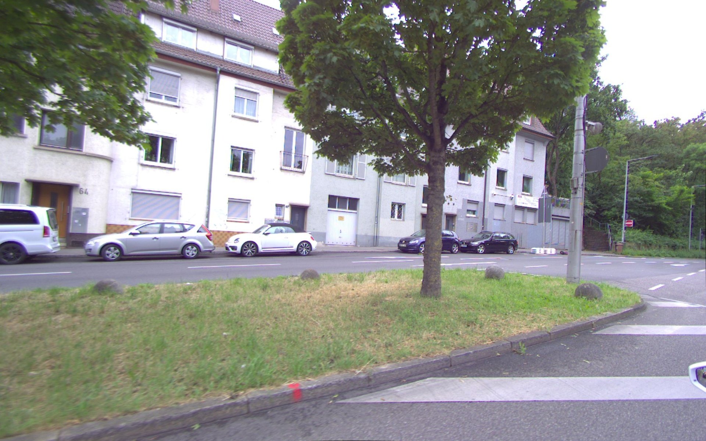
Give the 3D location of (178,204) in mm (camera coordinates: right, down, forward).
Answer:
(-8927, -909, 18273)

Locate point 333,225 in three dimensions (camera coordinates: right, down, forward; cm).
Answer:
(-140, 11, 2290)

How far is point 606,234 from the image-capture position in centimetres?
3645

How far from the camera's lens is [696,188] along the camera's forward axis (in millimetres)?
45677

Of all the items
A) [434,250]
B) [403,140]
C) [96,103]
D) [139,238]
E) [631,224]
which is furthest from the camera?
[631,224]

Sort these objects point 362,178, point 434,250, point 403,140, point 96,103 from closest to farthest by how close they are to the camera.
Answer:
point 96,103
point 434,250
point 403,140
point 362,178

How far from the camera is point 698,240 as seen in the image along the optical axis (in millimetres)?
47050

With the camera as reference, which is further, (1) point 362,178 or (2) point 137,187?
(1) point 362,178

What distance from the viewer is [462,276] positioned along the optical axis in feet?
30.9

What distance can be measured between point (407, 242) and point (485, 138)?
41.6 feet

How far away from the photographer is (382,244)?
23.4 m

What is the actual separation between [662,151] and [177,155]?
61493 mm

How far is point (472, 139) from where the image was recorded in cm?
806

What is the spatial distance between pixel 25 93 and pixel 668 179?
197 ft

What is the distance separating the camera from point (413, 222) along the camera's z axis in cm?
2576

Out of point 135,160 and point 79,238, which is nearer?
point 79,238

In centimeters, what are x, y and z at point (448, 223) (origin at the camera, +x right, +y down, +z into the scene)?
(711, 0, 2761)

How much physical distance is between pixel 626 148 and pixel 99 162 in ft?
196

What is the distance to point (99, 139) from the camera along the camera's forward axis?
1593cm

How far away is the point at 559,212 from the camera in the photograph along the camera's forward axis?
3443 cm

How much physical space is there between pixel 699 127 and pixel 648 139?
8313 mm

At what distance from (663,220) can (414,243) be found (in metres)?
36.4

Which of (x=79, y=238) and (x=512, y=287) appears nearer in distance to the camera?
(x=512, y=287)
